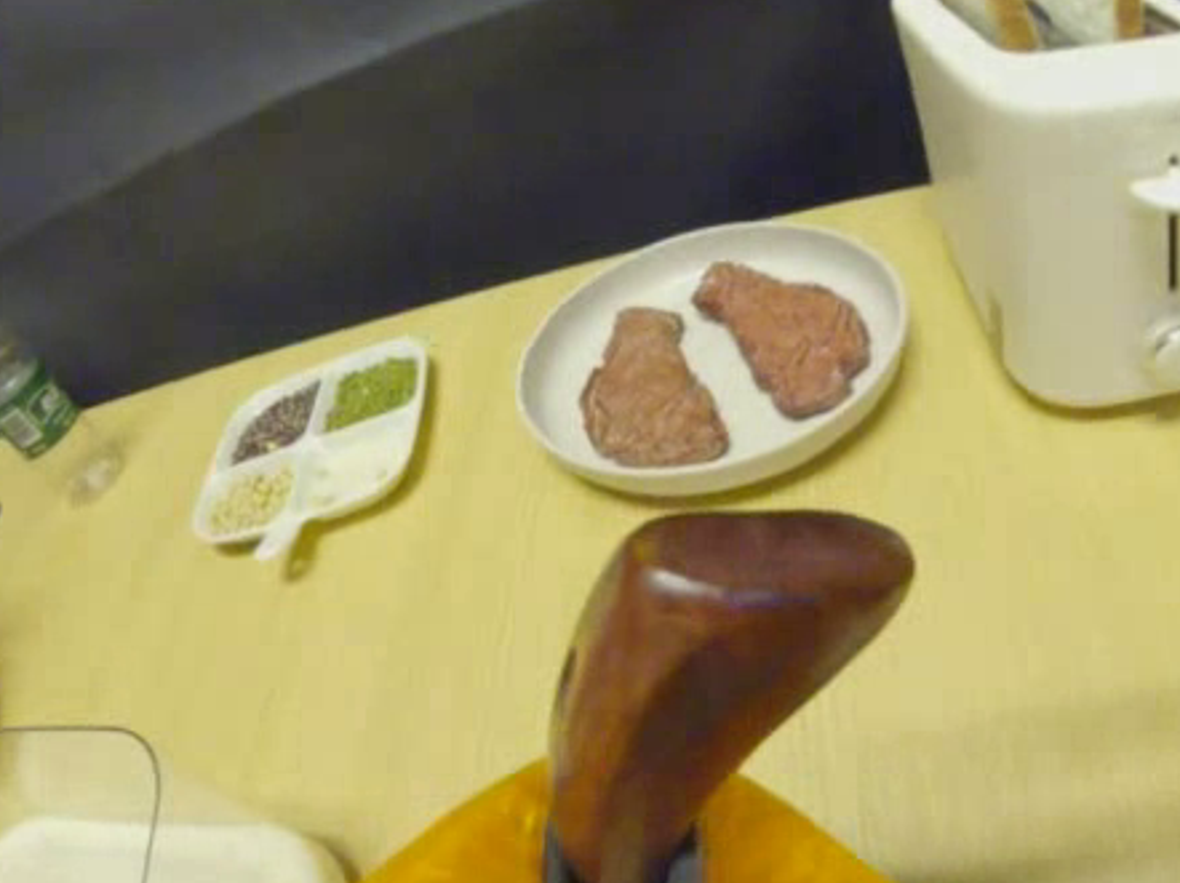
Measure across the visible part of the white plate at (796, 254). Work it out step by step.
True size ≈ 19.9 cm
Opposite edges: (523, 417), (904, 303)
Size in pixels = √((904 - 523)² + (417 - 303)²) = 398 px
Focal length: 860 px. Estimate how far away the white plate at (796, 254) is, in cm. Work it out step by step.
Depth = focal length × true size / size in pixels = 860 × 19.9 / 398 = 43.0 cm
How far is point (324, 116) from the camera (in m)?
0.59
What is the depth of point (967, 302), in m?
0.40
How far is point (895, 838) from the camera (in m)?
0.22
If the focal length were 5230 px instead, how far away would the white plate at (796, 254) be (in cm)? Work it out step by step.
Depth = focal length × true size / size in pixels = 5230 × 19.9 / 398 = 261.5 cm
